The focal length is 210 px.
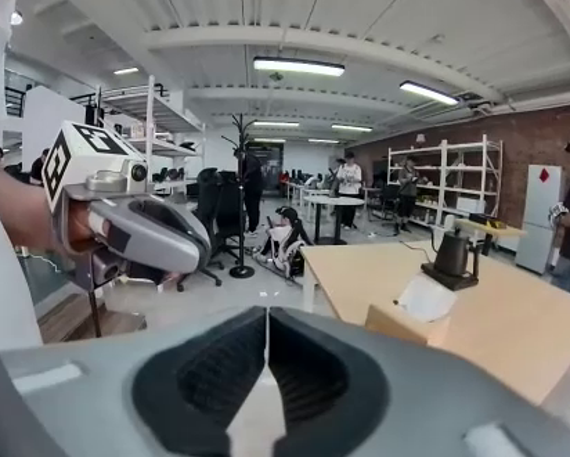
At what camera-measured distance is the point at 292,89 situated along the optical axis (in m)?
3.578

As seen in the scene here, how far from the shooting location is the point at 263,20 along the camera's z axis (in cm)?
163.2

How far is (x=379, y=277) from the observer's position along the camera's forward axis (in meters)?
0.786

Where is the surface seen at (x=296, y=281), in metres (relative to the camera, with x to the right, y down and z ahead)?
(0.123, 0.546, 2.135)

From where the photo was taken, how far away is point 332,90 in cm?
357.8

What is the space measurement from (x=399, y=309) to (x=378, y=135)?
5.906 metres

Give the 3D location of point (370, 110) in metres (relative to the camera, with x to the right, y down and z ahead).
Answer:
(2.054, -2.723, 4.291)

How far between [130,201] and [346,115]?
559.9cm

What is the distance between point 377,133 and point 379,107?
1308 millimetres

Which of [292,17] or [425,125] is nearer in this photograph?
[292,17]

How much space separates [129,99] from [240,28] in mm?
1465

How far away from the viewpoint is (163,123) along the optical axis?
2.375 metres

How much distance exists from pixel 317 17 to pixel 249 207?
264.0cm

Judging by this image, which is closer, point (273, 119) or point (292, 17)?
point (292, 17)

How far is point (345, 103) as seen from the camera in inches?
150.70

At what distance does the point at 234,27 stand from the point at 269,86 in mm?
1888

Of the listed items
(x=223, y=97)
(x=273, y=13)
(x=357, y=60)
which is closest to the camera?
(x=273, y=13)

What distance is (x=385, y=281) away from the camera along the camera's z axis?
750mm

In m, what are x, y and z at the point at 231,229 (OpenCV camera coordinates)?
(-0.600, 0.014, 2.314)

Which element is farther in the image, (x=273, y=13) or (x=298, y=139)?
(x=298, y=139)

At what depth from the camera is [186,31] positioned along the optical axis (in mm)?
1607

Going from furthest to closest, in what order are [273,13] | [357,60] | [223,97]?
[223,97], [357,60], [273,13]

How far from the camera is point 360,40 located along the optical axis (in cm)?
191.2
